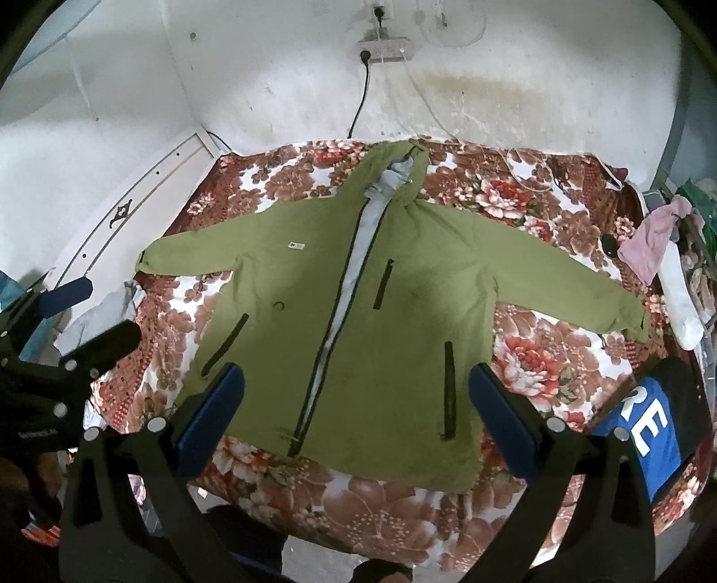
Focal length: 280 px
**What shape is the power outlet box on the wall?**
Rectangular

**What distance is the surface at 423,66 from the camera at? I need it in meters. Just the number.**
0.687

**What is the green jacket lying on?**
A floral bed cover

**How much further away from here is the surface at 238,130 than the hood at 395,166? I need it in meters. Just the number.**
0.218

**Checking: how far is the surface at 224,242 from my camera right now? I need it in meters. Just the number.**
0.827

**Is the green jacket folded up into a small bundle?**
No, it is spread out

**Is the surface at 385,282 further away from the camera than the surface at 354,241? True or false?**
False

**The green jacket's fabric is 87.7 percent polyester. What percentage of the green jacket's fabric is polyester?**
The green jacket's fabric is 87.7 percent polyester.

